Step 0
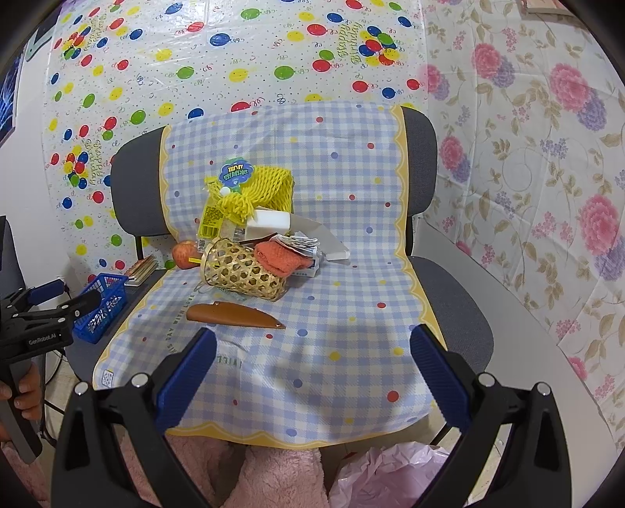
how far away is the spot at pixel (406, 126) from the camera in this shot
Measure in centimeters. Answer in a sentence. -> The spot at pixel (406, 126) appears at a camera distance of 44.7 cm.
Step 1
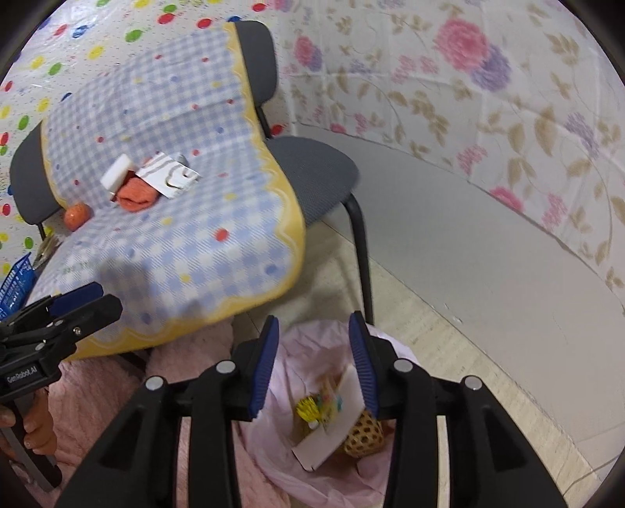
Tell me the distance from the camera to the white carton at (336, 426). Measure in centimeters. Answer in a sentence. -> By my estimate, the white carton at (336, 426) is 33.5 cm from the camera.
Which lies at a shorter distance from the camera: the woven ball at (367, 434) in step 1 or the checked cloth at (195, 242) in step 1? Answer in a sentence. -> The woven ball at (367, 434) in step 1 and the checked cloth at (195, 242) in step 1 differ in depth, and the closer of them is the checked cloth.
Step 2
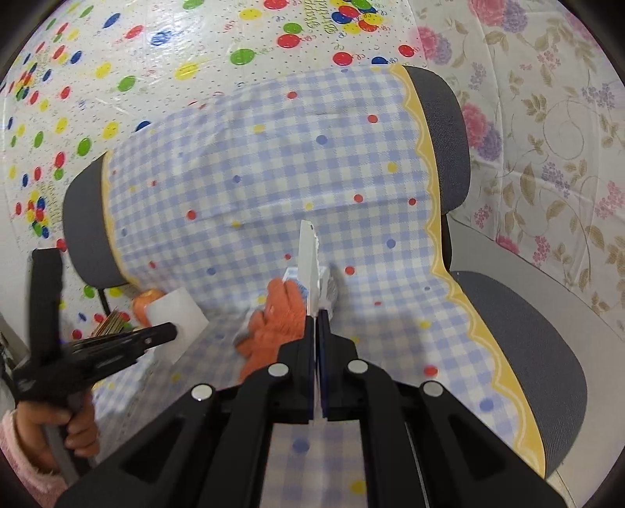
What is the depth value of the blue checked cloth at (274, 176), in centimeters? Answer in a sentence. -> The blue checked cloth at (274, 176) lies at roughly 32.0 cm from the camera.
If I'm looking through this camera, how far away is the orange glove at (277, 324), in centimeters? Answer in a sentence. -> By my estimate, the orange glove at (277, 324) is 25.7 cm from the camera.
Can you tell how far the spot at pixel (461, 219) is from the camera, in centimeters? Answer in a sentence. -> The range from the camera to the spot at pixel (461, 219) is 56.6 cm.
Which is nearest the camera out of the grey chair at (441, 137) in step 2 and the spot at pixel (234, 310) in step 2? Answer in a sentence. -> For the grey chair at (441, 137) in step 2 versus the spot at pixel (234, 310) in step 2, closer to the camera is the grey chair at (441, 137) in step 2.
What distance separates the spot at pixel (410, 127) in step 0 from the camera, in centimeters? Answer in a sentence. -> The depth of the spot at pixel (410, 127) in step 0 is 44.7 cm.
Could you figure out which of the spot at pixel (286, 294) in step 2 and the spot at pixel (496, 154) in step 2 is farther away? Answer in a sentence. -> Comparing how far the spot at pixel (286, 294) in step 2 and the spot at pixel (496, 154) in step 2 are from the camera, the farther is the spot at pixel (496, 154) in step 2.
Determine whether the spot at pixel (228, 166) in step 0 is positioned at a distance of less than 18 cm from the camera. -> no
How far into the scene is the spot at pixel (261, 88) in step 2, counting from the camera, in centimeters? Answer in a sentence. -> Seen from the camera, the spot at pixel (261, 88) in step 2 lies at a depth of 29.5 cm.
